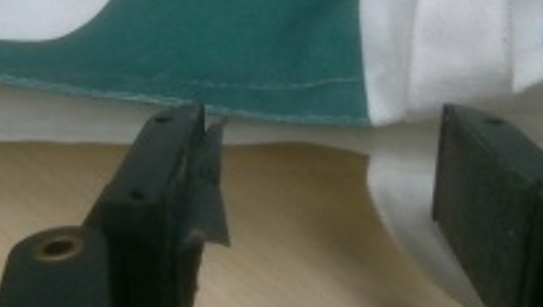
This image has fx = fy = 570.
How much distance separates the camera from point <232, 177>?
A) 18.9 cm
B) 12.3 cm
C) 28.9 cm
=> A)
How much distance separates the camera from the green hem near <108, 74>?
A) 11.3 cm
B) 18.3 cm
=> B)
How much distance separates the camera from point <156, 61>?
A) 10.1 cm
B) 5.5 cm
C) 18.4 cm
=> C)
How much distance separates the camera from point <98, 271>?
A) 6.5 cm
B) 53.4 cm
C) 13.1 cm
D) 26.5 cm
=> A)
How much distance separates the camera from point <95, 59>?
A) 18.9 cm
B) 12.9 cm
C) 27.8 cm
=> A)
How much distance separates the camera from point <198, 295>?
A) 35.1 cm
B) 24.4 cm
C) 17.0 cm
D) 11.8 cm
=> C)
